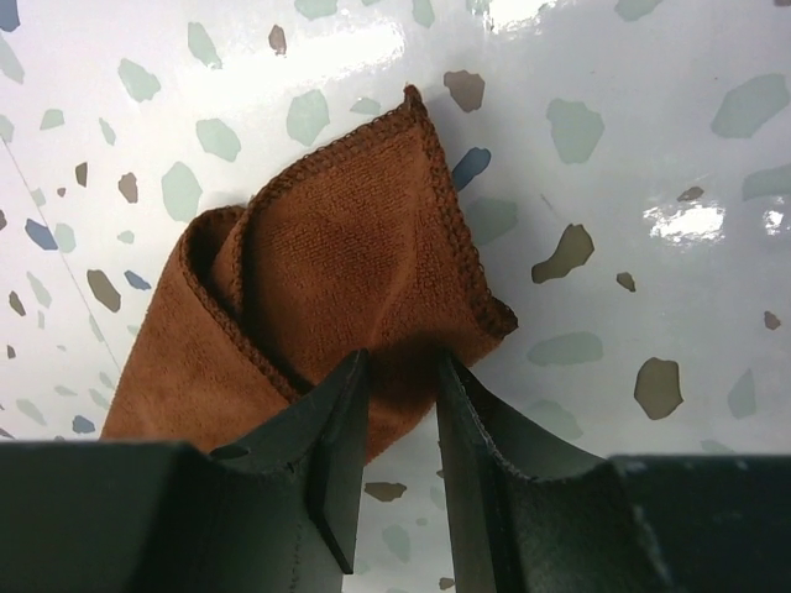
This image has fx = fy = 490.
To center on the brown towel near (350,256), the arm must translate left.
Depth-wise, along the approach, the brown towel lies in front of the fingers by 2.1 cm.
